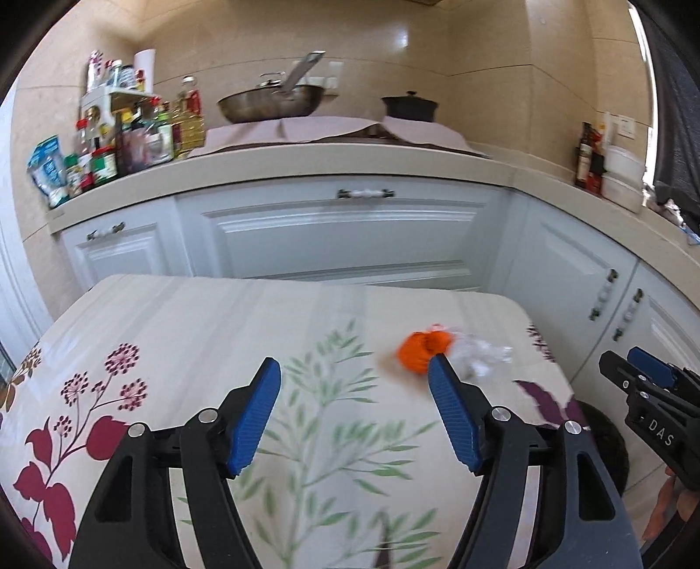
point (439, 114) range from camera: 925 mm
point (203, 275) observed depth: 540 mm
point (443, 128) camera depth: 652 mm
straight-line distance point (443, 128) to point (203, 275): 762 mm
point (508, 251)/point (282, 414) farther from lens: point (508, 251)
